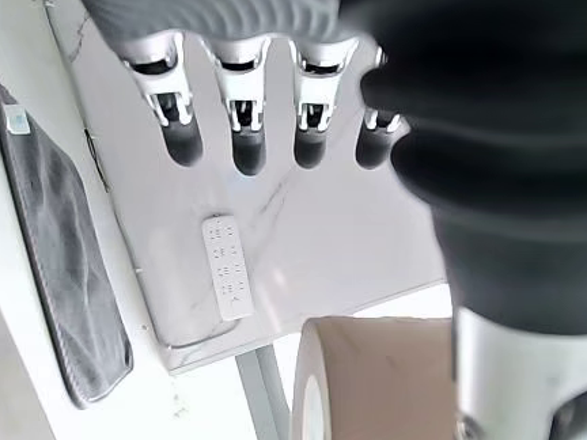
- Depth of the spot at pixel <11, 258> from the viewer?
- Roughly 11.5 in
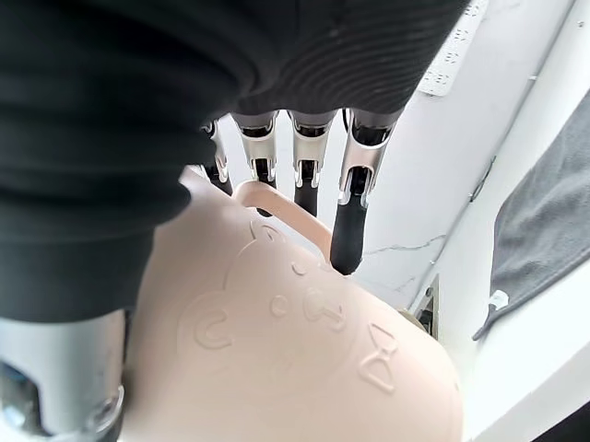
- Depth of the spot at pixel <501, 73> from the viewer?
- Roughly 22.4 in
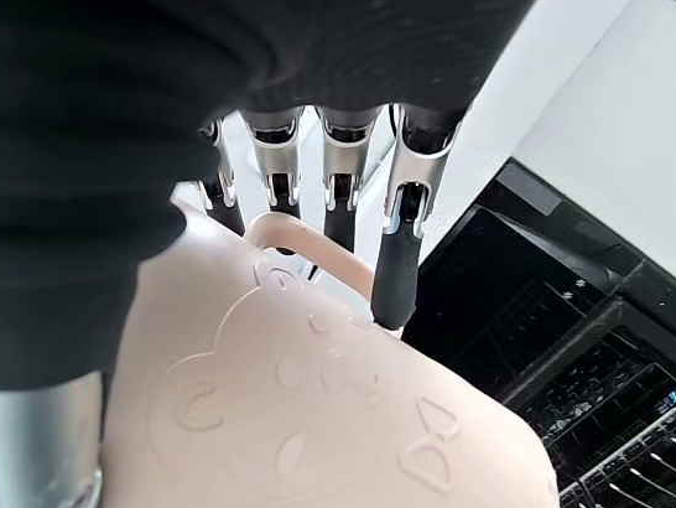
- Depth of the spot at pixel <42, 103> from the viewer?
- Roughly 1.5 in
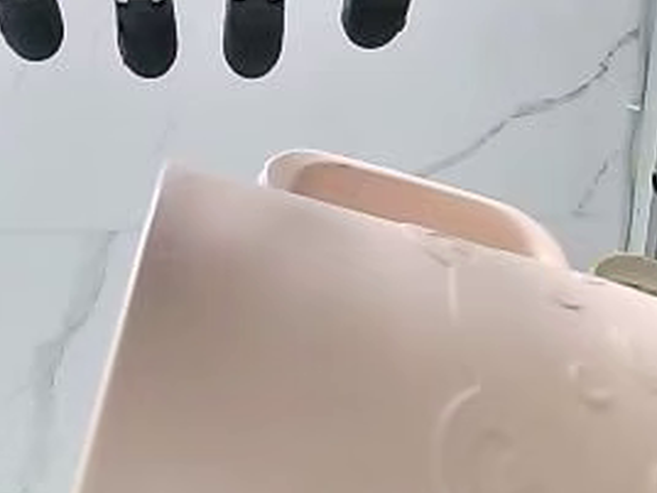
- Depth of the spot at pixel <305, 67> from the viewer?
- Roughly 32.8 in
